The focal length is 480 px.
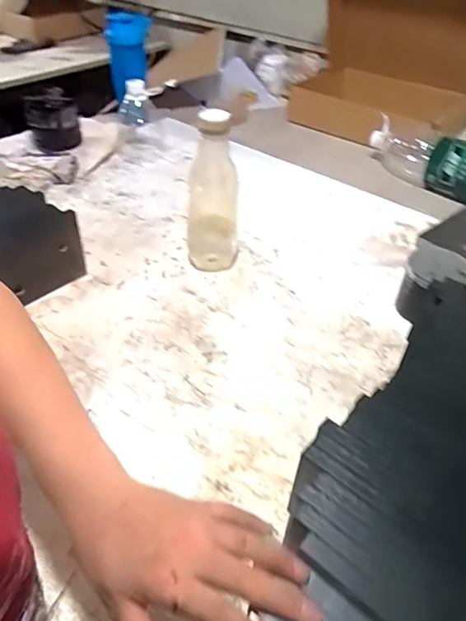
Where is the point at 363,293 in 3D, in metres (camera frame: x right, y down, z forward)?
(0.193, -0.025, 0.709)

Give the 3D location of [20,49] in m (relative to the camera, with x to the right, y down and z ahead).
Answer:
(-0.805, -0.992, 1.819)

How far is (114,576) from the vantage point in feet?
0.979

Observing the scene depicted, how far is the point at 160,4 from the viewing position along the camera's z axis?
188.8 centimetres

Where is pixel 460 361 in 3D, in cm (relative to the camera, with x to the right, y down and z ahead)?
(23.3, 5.2, 49.1)

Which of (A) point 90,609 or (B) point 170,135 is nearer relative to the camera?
(A) point 90,609

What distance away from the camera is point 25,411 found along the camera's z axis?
350 mm

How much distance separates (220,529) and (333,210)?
0.719 metres

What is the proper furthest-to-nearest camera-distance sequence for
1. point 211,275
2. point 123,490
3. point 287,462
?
point 211,275 → point 287,462 → point 123,490

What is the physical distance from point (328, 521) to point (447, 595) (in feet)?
0.282

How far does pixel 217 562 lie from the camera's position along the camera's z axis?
0.305m

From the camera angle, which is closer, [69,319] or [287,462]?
[287,462]

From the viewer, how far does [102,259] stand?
74.9 centimetres

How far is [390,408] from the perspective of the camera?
16.86 inches

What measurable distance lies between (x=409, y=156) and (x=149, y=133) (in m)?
0.580

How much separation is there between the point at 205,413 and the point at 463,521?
273 millimetres

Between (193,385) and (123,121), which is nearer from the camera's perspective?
(193,385)

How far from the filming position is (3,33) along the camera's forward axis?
71.75 inches

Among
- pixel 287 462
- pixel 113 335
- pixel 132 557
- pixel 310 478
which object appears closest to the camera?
pixel 132 557

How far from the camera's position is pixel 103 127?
3.843 feet

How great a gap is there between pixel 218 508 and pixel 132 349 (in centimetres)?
30.1

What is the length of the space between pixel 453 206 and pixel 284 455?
2.277 feet

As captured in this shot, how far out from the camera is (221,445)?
0.502 m
